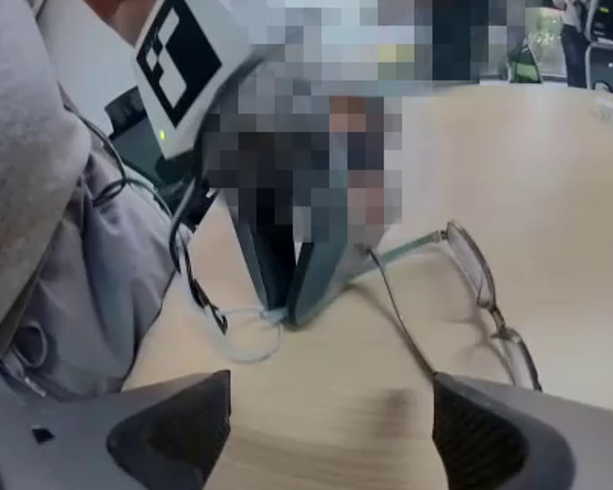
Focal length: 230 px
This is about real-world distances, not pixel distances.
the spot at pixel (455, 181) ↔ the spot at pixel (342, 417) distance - 21.9 centimetres
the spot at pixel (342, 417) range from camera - 10.8 centimetres
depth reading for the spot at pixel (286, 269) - 16.1 centimetres
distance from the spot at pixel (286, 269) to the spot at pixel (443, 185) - 16.5 centimetres
